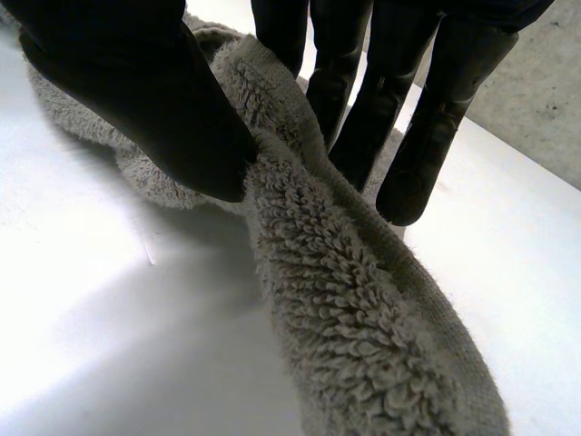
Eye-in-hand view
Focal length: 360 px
Hey, which is nearer the camera, the spot at pixel (529, 199) or the spot at pixel (470, 142)?

spot at pixel (529, 199)

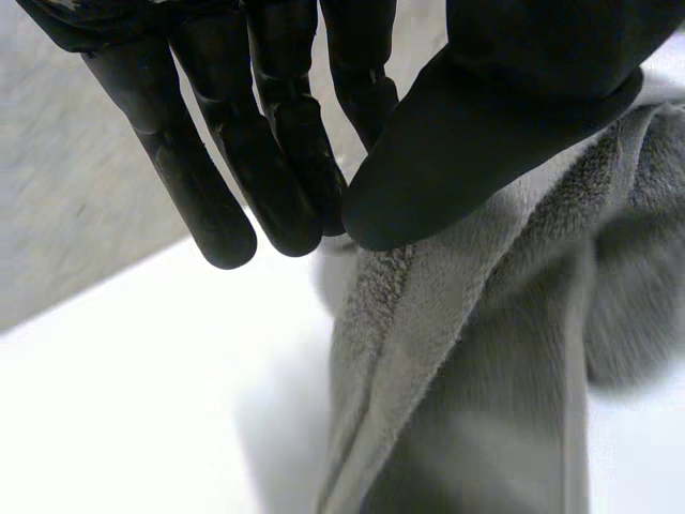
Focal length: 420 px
Hey, which is nearer the camera, the spot at pixel (15, 324) or the spot at pixel (354, 151)?

spot at pixel (15, 324)

